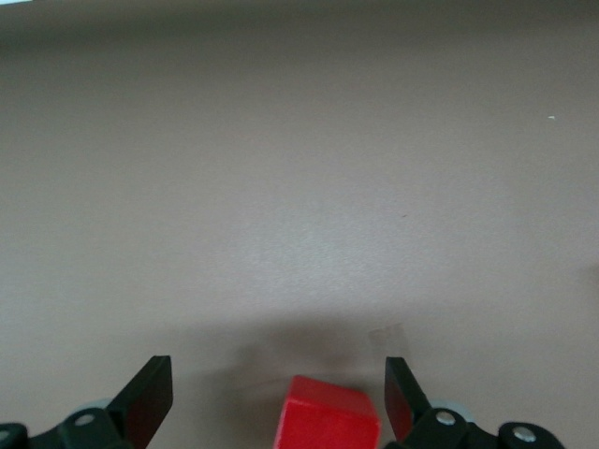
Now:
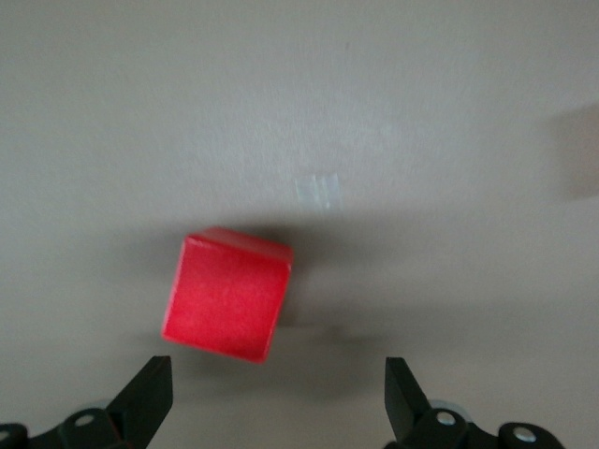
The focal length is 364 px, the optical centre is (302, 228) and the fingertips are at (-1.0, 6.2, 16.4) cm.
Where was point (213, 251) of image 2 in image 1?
[311, 410]
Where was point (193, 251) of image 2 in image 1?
[293, 411]
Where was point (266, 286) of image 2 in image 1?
[359, 442]
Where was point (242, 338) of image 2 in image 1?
out of view
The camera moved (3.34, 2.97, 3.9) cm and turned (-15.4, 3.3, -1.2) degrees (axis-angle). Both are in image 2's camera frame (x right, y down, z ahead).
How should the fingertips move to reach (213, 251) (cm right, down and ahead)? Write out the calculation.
In image 1: (311, 410)
Lens distortion: small
Without the rotation = (311, 410) rotated by (15.4, -3.3, 1.2) degrees = (288, 300)
Disparity in x = 288 - 213 = 75 px
Pixels from centre = 288 - 302 = -14 px
Depth = (focal length × move right - pixels from centre × move ahead) / disparity = (364 × 3.34 - (-14) × 3.9) / 75 = (1215.76 - (-54.6)) / 75 = 1270.36 / 75 = 16.9 cm
Right of the camera = (x - centre x) × depth / focal length = (213 - 302) × 16.9 / 364 = -4.1 cm
Down from the camera = (y - centre y) × depth / focal length = (251 - 228) × 16.9 / 364 = 1.1 cm
Offset = (right, down, depth) - fingertips = (-4.1, 1.1, 16.9) - (-1.0, 6.2, 16.4) = (-3.1, -5.1, 0.5) cm
Between the fingers? no
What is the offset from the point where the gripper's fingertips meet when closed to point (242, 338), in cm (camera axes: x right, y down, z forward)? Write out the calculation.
In image 1: out of view, so can't triangulate
Estimated depth ≈ 16.4 cm
Right of the camera = (x - centre x) × depth / focal length = (242 - 302) × 16.4 / 364 = -2.7 cm
Down from the camera = (y - centre y) × depth / focal length = (338 - 228) × 16.4 / 364 = 5.0 cm
Offset = (right, down, depth) - fingertips = (-2.7, 5.0, 16.4) - (-1.0, 6.2, 16.4) = (-1.7, -1.2, 0.0) cm
Between the fingers? maybe
